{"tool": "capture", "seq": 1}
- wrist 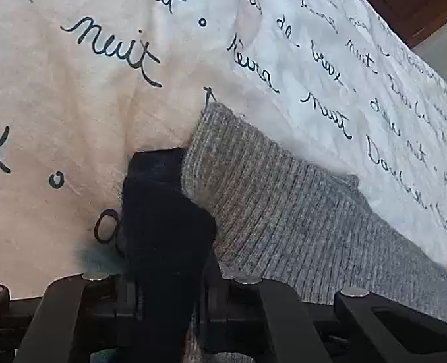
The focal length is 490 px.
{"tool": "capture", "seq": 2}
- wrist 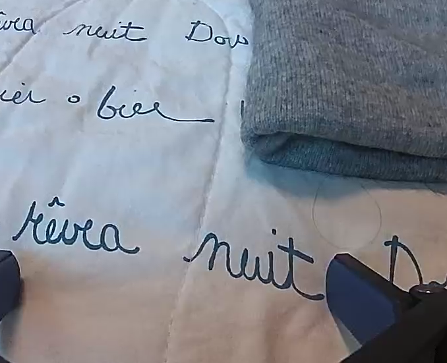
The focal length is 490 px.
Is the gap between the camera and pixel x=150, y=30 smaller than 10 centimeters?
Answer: Nope.
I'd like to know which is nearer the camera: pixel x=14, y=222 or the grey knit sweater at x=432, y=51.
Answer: pixel x=14, y=222
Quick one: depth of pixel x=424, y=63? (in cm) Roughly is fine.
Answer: 18
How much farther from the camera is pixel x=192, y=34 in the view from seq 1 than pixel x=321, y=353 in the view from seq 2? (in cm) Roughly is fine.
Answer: 10
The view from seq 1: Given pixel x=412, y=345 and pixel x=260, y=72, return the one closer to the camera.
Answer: pixel x=412, y=345
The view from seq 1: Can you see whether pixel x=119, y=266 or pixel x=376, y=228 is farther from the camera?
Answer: pixel x=376, y=228
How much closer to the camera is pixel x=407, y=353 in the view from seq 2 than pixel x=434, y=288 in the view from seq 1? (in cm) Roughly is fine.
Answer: 20
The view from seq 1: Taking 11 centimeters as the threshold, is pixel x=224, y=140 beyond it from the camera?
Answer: Yep.
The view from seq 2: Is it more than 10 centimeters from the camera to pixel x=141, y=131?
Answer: Yep.
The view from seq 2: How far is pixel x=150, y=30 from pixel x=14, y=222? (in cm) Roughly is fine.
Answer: 14
